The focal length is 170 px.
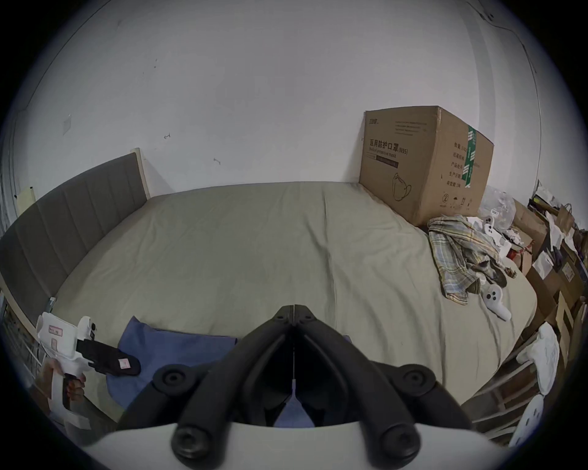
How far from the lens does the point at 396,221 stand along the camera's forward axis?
24.78 inches

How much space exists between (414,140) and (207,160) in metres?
1.102

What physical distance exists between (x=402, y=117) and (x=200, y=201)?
105.1 cm

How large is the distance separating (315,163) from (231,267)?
85.8 cm

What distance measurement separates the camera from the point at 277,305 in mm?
322

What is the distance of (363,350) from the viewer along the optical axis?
0.775 ft

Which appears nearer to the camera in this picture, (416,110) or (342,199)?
(416,110)

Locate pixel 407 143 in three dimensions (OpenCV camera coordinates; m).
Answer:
(0.486, -0.394, 0.579)

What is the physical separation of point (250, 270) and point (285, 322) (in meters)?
0.332

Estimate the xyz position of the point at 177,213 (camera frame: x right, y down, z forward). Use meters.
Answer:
(-0.546, -0.103, 0.694)

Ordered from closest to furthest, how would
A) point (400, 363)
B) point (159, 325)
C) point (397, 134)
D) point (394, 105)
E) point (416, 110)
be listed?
1. point (400, 363)
2. point (159, 325)
3. point (416, 110)
4. point (397, 134)
5. point (394, 105)

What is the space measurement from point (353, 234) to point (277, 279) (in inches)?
11.75

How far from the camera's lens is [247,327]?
277 millimetres

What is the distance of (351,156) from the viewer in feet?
3.345

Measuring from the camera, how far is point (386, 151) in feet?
2.437

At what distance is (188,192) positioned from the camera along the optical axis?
947 millimetres

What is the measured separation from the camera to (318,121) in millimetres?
887

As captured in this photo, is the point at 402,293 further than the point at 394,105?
No

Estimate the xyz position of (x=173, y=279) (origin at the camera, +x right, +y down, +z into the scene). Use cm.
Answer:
(-30.1, 11.1, 35.9)

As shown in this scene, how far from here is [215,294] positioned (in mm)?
335

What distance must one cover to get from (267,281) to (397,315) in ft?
0.941

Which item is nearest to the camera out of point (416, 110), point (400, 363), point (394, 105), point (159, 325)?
point (400, 363)

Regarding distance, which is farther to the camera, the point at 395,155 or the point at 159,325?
the point at 395,155
